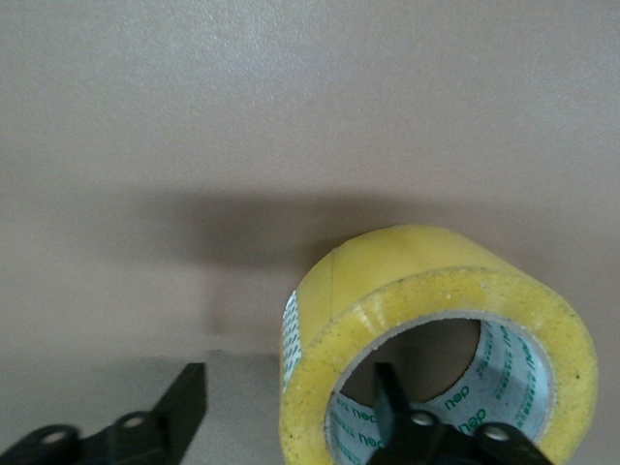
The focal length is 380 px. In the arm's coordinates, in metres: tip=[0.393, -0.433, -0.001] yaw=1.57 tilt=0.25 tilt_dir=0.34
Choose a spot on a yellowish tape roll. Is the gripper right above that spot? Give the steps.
Yellowish tape roll: at (399, 278)
Where the gripper would land: (289, 378)
Offset right in the picture ≈ 0.034 m
Offset up in the picture ≈ 0.063 m
Picture right, in the arm's axes = (cos(yaw), sin(yaw)) = (cos(1.57), sin(1.57)) = (0.001, 1.000)
Picture up, in the arm's axes = (-sin(yaw), cos(yaw)) = (-1.000, 0.001)
Move = offset right × picture right + offset up × picture up = 0.034 × (0.001, 1.000) + 0.063 × (-1.000, 0.001) = (-0.063, 0.034) m
Goal = tip + move = (0.393, -0.433) + (-0.063, 0.034) = (0.330, -0.399) m
Length of the move = √((-0.063)² + 0.034²) = 0.072 m
Lined up (within 0.02 m)? 0.072 ≥ 0.02, so no
